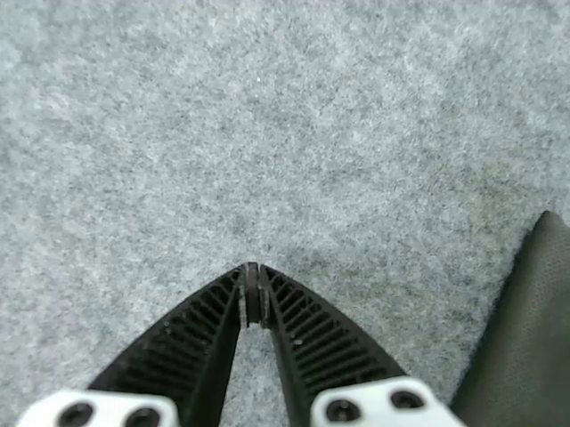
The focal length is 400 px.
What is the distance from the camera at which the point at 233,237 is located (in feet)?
0.474

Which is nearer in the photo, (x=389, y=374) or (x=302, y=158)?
(x=389, y=374)

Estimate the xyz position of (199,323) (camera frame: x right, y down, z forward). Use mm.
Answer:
(-19, 28, 100)

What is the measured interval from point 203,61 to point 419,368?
13.5cm

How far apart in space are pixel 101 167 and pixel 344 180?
86 mm

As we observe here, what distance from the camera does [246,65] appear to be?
5.74 inches

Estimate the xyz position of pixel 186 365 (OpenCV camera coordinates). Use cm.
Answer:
(-1.9, 3.3, 8.5)

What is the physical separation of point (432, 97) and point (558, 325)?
9.2cm

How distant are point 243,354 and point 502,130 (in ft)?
0.410

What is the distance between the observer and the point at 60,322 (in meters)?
0.140

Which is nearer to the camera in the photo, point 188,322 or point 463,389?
point 188,322

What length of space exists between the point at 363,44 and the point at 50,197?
0.406ft

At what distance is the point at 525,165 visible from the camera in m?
0.151

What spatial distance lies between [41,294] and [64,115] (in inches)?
2.47

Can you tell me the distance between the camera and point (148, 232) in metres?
0.143

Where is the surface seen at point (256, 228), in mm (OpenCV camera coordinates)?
(-7, 7, 145)

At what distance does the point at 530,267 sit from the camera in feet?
0.473

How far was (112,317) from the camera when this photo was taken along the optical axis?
0.464ft

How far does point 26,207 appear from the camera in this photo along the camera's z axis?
0.140 m

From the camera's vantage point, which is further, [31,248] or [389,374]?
[31,248]

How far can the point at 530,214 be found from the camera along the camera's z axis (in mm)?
150
